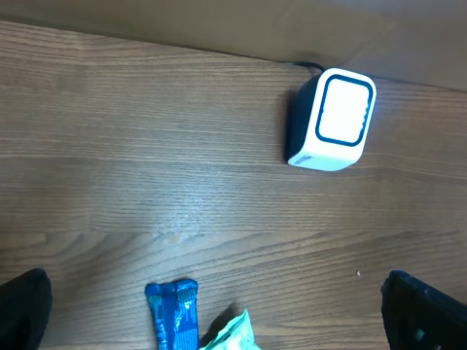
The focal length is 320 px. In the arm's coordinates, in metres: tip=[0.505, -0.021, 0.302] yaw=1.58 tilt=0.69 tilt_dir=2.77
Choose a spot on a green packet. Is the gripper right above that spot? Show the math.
Green packet: at (240, 326)
Spot straight below the gripper: (136, 245)
Error right in the image ~ 0.121 m
Error up in the image ~ -0.092 m
Image right, in the arm's axes = (cos(yaw), sin(yaw)) = (cos(1.58), sin(1.58)) = (-0.009, 1.000)
Image up, in the arm's axes = (-sin(yaw), cos(yaw)) = (-1.000, -0.009)
Move = error right * image right + error up * image up = 0.121 * (-0.009, 1.000) + (-0.092) * (-1.000, -0.009) = (0.091, 0.122) m
Goal = tip + move = (0.505, -0.021) + (0.091, 0.122) = (0.596, 0.101) m
Length of the move = sqrt(0.091**2 + 0.122**2) = 0.152 m
Lined up (within 0.02 m)? 0.152 >= 0.02, so no
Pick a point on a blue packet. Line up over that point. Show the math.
Blue packet: at (170, 297)
Spot straight below the gripper: (136, 245)
Error right in the image ~ 0.040 m
Error up in the image ~ -0.058 m
Image right, in the arm's axes = (cos(yaw), sin(yaw)) = (cos(1.58), sin(1.58)) = (-0.009, 1.000)
Image up, in the arm's axes = (-sin(yaw), cos(yaw)) = (-1.000, -0.009)
Move = error right * image right + error up * image up = 0.040 * (-0.009, 1.000) + (-0.058) * (-1.000, -0.009) = (0.058, 0.041) m
Goal = tip + move = (0.505, -0.021) + (0.058, 0.041) = (0.563, 0.020) m
Length of the move = sqrt(0.058**2 + 0.041**2) = 0.071 m
Lined up already (within 0.02 m)? 0.071 >= 0.02, so no
